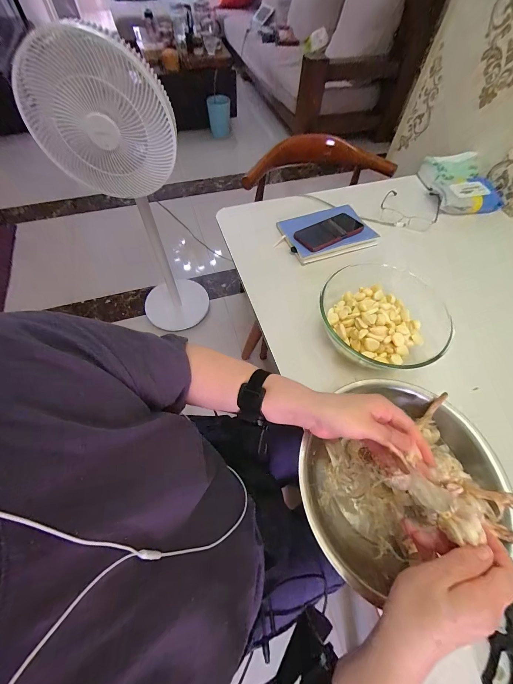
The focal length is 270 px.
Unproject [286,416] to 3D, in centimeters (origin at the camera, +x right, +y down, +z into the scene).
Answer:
(3.8, 9.7, 34.6)

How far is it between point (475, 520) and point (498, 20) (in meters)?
1.054

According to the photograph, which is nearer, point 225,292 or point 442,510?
point 442,510

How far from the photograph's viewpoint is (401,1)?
1.672 m

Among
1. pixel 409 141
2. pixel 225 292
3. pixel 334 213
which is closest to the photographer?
pixel 334 213

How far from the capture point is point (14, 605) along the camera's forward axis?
149mm

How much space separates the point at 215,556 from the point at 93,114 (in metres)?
0.906

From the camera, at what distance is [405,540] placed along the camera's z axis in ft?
1.130

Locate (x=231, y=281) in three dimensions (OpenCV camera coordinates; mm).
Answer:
(-138, -328, 1464)

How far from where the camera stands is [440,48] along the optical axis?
760 millimetres

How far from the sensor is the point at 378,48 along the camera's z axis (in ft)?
6.343

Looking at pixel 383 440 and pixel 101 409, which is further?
pixel 383 440

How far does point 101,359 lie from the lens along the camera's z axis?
25.2cm

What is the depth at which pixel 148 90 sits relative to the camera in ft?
2.037

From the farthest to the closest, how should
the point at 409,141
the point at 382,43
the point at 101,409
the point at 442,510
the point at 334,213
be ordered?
the point at 382,43 → the point at 409,141 → the point at 334,213 → the point at 442,510 → the point at 101,409

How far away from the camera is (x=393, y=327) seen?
47.4 cm

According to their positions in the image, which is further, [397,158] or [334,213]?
[397,158]

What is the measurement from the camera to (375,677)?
0.744 ft

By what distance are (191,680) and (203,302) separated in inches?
54.14

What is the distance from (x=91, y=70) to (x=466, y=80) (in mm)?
948

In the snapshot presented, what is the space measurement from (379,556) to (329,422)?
19.4 centimetres

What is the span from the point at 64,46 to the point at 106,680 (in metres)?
0.922

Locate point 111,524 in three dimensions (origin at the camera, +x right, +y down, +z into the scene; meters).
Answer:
(-0.112, 0.140, 0.207)
